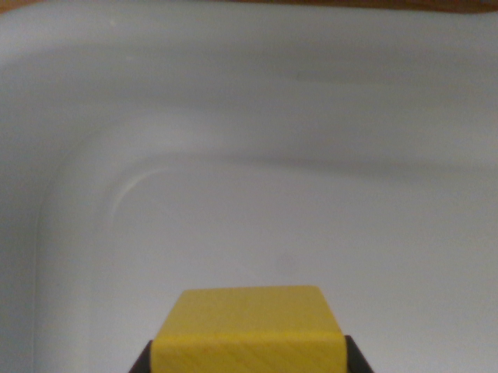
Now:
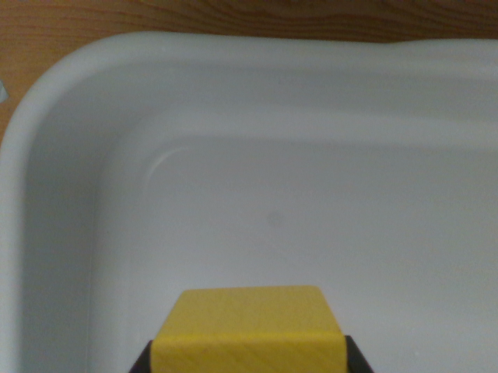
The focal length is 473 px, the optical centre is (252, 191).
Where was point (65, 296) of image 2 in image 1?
out of view
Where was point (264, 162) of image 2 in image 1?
[273, 187]
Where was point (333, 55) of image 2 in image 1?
[393, 29]
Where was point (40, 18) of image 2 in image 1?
out of view
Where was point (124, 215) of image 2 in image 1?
[80, 262]
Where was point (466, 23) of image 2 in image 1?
out of view
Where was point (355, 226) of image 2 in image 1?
[400, 276]
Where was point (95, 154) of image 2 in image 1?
[34, 179]
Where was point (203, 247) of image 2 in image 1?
hidden
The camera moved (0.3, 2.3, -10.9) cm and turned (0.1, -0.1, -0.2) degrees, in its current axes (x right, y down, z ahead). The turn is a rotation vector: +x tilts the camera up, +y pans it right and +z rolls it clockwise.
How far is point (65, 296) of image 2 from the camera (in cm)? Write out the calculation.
In image 1: out of view, so can't triangulate
Depth by eye ≈ 36.3 cm
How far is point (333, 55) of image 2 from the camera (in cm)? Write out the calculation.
In image 1: (393, 29)
Lens distortion: small
Without the rotation = (393, 29) rotated by (-0.1, 0.1, 0.2) degrees = (394, 30)
Parallax in x = 394 - 333 = 61 px
Pixels from centre = 394 - 252 = 142 px
Depth = (focal length * move right - pixels from centre * move ahead) / parallax = (473 * 0.3 - 142 * (-10.9)) / 61 = (141.9 - (-1547.8)) / 61 = 1689.7 / 61 = 27.7 cm
